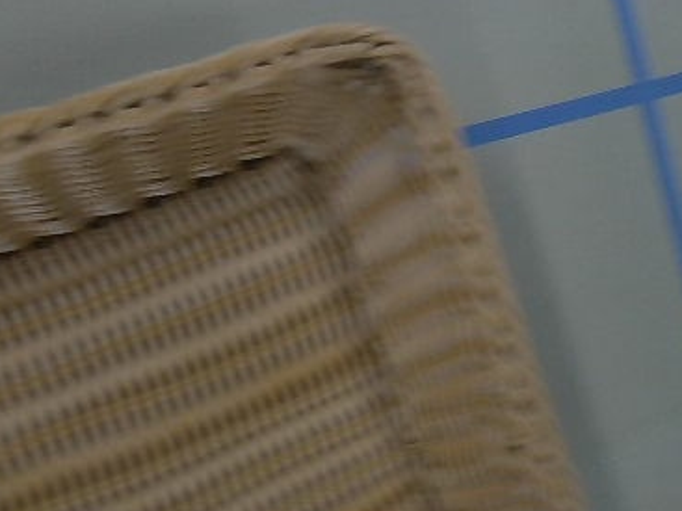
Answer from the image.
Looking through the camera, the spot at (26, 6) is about 34.9 cm away.
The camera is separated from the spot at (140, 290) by 34.0 cm.
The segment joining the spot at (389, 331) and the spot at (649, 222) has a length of 15.4 cm.
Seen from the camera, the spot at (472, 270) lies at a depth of 32.0 cm.
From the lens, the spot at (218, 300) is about 34.6 cm away.
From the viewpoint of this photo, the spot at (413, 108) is 31.7 cm away.
